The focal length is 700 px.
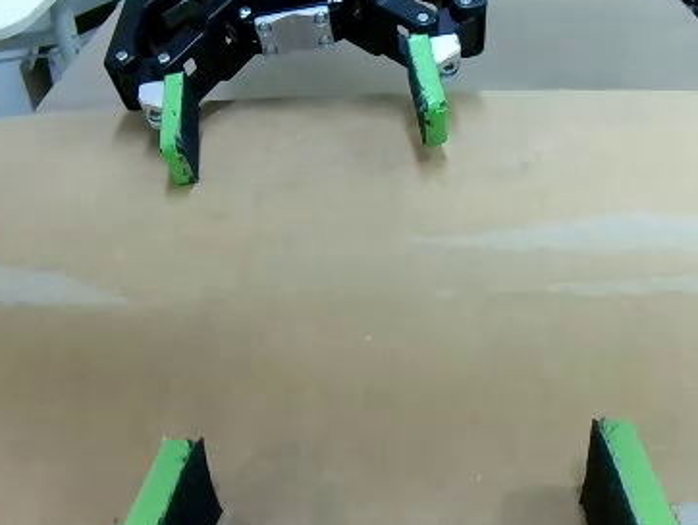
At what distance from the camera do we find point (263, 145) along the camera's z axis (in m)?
0.26

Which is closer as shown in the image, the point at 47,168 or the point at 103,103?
the point at 47,168

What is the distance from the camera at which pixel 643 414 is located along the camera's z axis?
15.9 centimetres

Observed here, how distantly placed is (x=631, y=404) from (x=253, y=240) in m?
0.12

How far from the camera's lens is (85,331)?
196 mm

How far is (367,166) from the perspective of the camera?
0.814ft

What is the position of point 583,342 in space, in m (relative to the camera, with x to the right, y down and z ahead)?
(0.064, 0.022, 0.183)

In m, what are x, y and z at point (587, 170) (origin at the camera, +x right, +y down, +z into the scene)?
(0.086, -0.033, 0.242)

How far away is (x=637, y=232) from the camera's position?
0.22 metres

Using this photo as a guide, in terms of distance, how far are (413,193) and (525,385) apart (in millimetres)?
89

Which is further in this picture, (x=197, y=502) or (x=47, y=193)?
(x=47, y=193)

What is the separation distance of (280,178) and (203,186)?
0.092ft

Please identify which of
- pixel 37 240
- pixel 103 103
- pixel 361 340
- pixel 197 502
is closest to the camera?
pixel 197 502

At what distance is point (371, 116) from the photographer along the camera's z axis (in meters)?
0.27

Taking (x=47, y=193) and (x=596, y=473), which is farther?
(x=47, y=193)

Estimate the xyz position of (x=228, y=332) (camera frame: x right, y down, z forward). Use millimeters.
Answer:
(-34, 20, 194)

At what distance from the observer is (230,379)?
0.580 ft

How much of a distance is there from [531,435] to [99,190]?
17.6 centimetres

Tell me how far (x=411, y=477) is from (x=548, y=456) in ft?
0.10

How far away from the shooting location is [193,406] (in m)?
0.17

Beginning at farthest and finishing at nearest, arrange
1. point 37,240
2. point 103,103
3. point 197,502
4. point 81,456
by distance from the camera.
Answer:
point 103,103 > point 37,240 > point 81,456 > point 197,502

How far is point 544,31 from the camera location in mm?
574

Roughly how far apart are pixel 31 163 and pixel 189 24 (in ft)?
0.28
